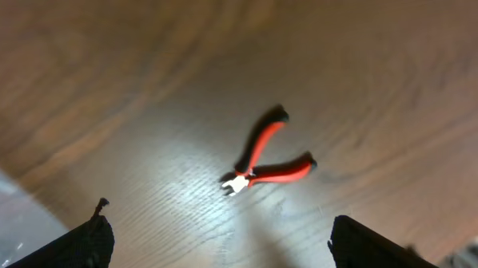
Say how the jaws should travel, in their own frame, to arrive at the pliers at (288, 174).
7.5 centimetres to the right, 8.0 centimetres down, 17.5 centimetres forward

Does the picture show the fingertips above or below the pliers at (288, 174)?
Below

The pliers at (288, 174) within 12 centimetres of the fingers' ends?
No

